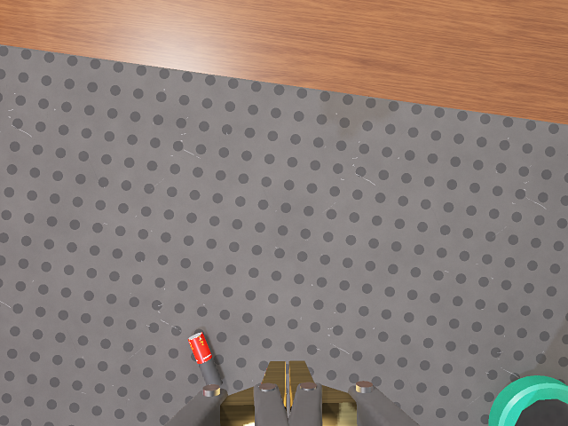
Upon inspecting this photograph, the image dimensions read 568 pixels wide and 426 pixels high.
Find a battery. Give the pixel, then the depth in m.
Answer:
(205, 359), 0.386 m

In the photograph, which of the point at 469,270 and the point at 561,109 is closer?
the point at 469,270

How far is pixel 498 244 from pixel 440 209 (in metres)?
0.063

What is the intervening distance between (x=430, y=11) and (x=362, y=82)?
0.228m

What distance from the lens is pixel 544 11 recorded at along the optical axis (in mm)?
1009

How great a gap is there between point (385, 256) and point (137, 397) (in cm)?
26.5

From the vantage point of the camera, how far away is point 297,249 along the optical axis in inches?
15.63

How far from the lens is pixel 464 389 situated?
0.400m

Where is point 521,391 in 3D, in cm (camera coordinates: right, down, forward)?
(21.1, 15.9, 38.3)

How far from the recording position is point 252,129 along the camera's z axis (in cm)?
39.4

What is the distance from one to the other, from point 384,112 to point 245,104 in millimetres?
128

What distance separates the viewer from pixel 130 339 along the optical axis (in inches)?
15.71

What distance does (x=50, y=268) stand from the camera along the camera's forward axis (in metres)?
0.397

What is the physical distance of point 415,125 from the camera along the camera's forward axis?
0.394m

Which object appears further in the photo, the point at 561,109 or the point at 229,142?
the point at 561,109

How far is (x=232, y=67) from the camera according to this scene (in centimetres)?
101.2

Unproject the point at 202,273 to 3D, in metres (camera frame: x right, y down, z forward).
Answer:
(-0.075, 0.056, 0.398)
